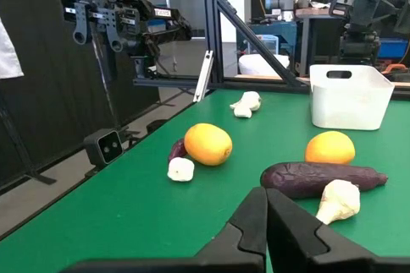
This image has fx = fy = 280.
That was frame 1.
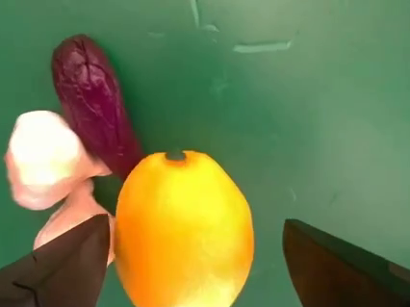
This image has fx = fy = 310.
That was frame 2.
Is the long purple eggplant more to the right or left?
left
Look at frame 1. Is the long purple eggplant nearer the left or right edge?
right
